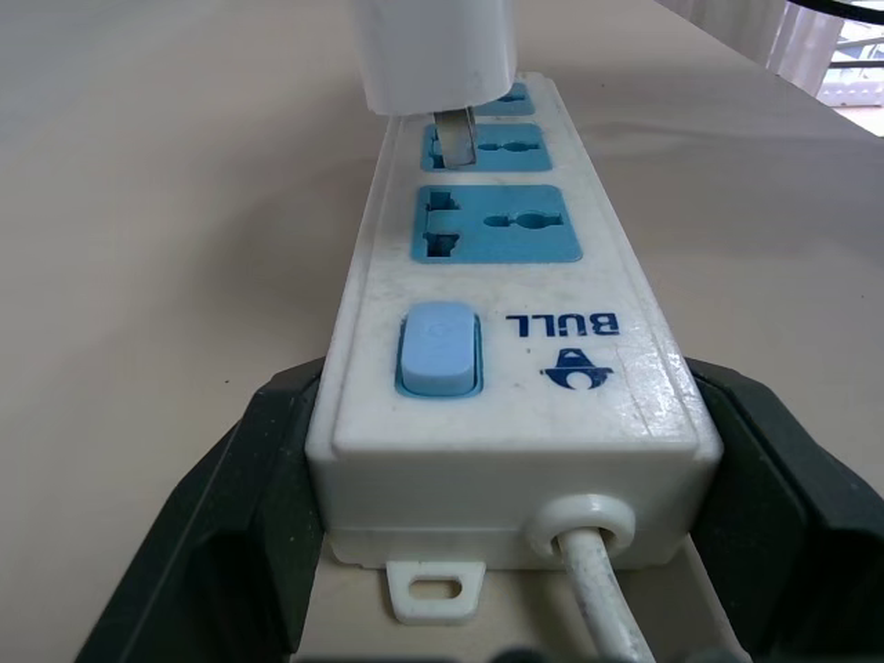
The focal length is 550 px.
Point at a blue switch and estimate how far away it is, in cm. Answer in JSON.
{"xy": [438, 348], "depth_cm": 7.8}
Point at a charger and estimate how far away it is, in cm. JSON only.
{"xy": [430, 54], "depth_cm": 7.3}
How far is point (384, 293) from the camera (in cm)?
9.1
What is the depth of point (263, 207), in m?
0.165
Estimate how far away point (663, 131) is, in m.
0.212
